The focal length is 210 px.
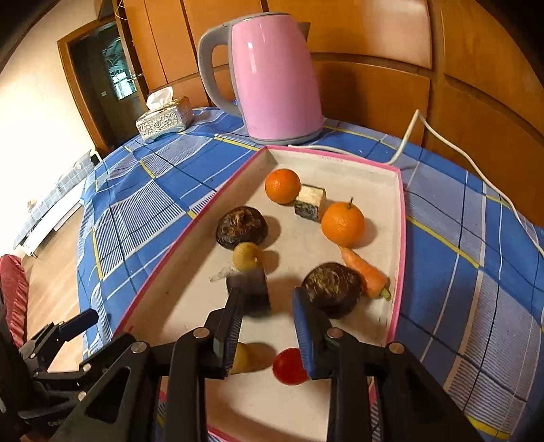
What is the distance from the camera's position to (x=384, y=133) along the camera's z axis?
13.63 inches

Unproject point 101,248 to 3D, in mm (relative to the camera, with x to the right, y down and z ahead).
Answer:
(-254, 18, 245)

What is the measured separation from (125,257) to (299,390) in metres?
0.246

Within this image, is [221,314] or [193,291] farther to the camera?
[193,291]

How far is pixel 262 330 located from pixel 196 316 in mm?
58

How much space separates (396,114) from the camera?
0.298 metres

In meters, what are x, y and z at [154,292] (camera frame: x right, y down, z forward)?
(-0.101, 0.050, 0.162)

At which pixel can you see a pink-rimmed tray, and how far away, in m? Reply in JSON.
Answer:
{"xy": [190, 234], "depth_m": 0.193}

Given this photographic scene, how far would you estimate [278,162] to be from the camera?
286 millimetres

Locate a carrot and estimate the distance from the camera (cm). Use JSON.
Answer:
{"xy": [366, 272], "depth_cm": 14.6}

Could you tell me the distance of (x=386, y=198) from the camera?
21.4 cm

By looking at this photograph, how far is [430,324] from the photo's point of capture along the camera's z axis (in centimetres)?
12.6

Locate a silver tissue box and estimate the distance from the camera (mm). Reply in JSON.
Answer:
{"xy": [165, 119], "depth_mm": 512}

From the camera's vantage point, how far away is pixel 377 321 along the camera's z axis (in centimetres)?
13.4

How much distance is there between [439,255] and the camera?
16.4 cm

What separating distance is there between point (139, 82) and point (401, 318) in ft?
7.197

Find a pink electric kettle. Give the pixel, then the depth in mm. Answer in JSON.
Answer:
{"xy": [272, 78], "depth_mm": 247}

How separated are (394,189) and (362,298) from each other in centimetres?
14.0

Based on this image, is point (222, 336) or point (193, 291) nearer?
point (222, 336)

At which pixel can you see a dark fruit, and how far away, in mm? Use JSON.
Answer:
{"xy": [331, 289], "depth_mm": 134}

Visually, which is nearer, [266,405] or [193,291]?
[266,405]

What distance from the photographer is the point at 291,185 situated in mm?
210

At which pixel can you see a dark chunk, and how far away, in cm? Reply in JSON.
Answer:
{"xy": [250, 292], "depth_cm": 13.4}
